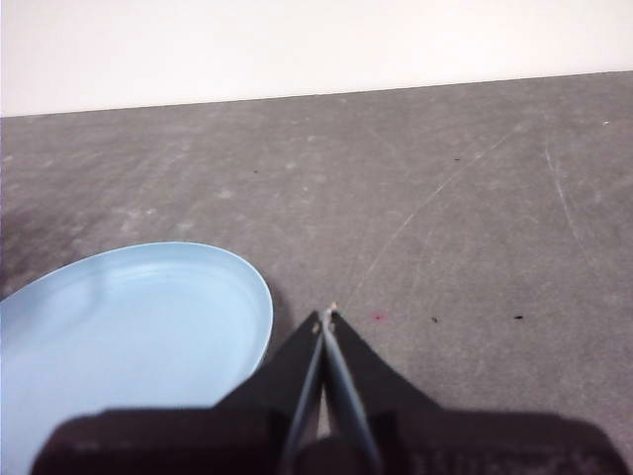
Do I correct left or right to get aligned with the blue plate @ (x=159, y=324)? -> Left
How far should the end effector advance along its axis to be level with the blue plate @ (x=159, y=324) in inches? -> 5.9 inches
Please tell me if, in the camera image, the end effector must shift up or down to be aimed at the blue plate @ (x=159, y=324). -> Down
